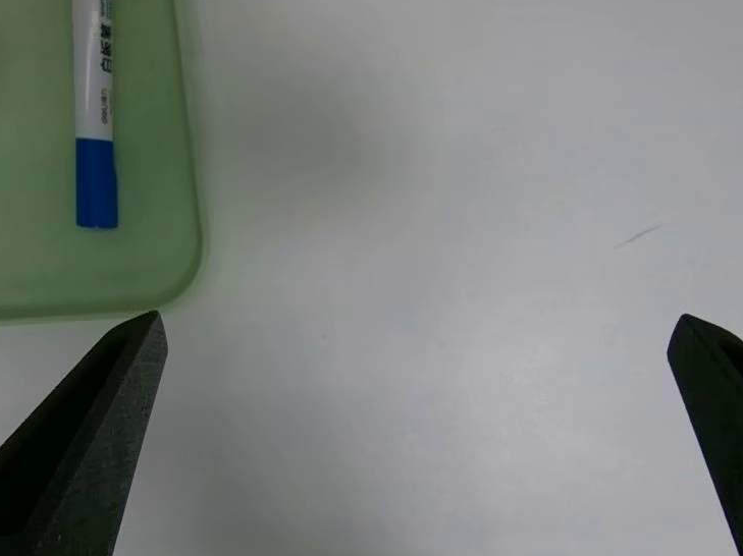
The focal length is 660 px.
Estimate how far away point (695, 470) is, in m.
0.34
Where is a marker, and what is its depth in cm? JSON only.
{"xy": [101, 207], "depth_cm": 29.2}
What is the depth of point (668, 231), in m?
0.31
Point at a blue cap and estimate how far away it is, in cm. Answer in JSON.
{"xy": [96, 164], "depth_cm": 28.7}
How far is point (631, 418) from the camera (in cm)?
33.2
